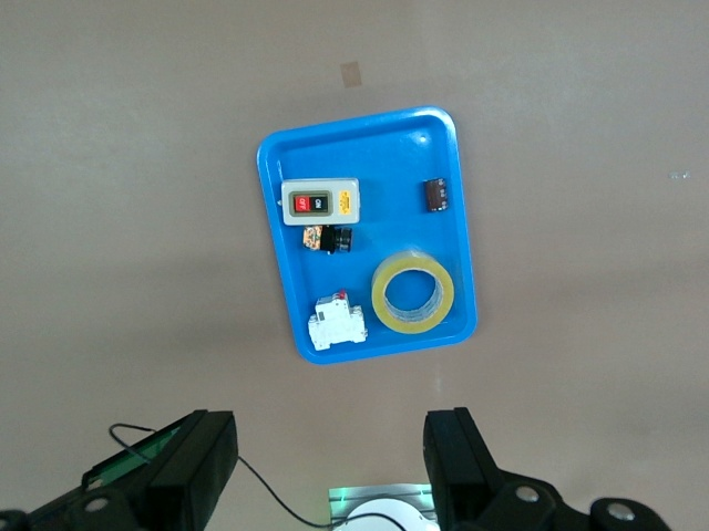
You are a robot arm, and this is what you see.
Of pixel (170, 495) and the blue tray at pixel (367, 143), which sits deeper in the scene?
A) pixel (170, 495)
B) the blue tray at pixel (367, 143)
B
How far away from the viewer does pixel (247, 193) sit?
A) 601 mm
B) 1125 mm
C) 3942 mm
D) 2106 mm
A
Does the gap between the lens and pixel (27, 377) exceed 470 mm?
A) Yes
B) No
A
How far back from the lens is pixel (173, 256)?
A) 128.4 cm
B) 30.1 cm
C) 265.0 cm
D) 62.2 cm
D
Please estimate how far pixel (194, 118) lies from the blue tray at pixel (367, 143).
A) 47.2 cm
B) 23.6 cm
B
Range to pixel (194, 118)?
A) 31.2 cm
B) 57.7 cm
B
